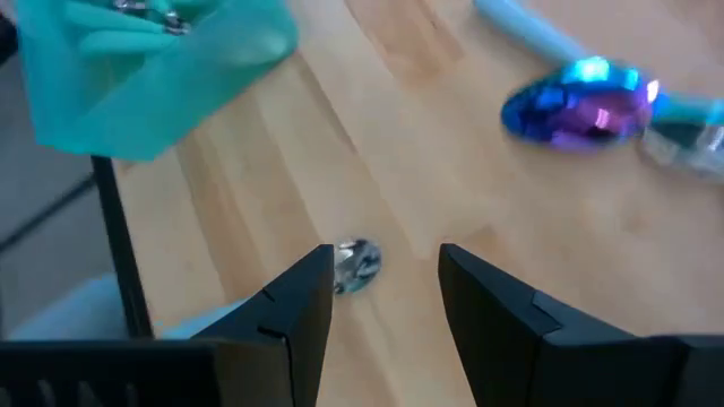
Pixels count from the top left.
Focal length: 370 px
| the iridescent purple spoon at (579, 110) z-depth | 6.8 inches |
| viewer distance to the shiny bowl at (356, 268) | 7.8 inches |
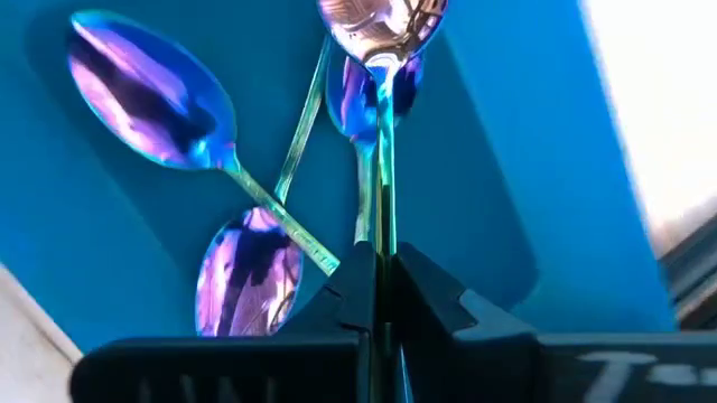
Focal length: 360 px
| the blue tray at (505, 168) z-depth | 7.8 inches |
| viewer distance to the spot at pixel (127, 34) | 5.0 inches |
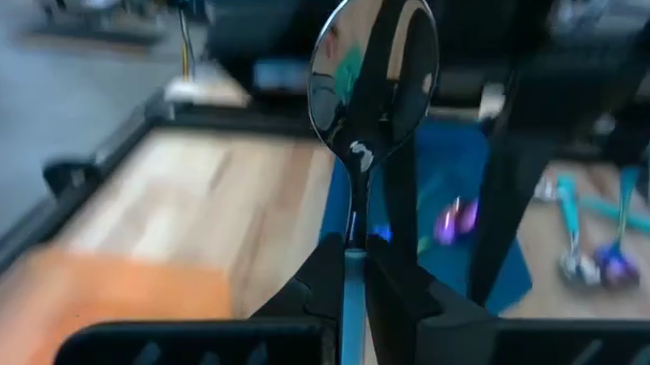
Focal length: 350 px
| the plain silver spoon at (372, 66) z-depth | 4.0 inches |
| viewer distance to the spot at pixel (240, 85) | 5.9 inches |
